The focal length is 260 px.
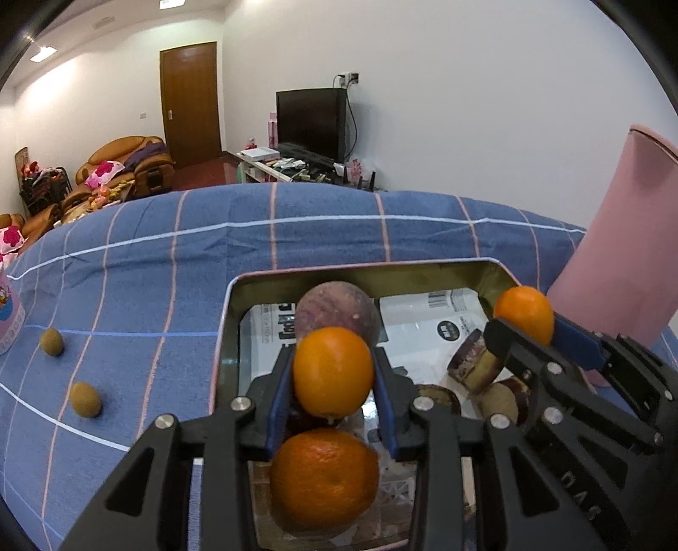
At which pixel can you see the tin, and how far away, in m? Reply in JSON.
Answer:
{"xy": [229, 322], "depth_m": 0.133}

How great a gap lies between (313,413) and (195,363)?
0.103 meters

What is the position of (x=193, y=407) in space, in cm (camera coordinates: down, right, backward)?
(7.1, -8.4, -13.1)

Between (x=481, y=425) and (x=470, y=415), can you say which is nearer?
(x=481, y=425)

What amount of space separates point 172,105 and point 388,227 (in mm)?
4308

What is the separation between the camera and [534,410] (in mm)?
62

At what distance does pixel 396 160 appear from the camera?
1.180 metres

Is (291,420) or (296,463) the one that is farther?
(291,420)

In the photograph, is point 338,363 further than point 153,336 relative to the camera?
No

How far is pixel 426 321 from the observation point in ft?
0.616

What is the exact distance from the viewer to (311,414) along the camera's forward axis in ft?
0.324

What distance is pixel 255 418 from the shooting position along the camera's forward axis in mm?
74

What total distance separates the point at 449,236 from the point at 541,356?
0.151 m

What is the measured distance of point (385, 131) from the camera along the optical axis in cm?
114.8

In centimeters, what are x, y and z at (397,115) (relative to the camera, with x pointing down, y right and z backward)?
(-85.9, 32.6, -104.4)

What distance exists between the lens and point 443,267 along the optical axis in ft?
0.586

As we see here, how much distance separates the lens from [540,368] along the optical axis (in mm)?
77

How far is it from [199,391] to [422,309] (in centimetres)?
17.0
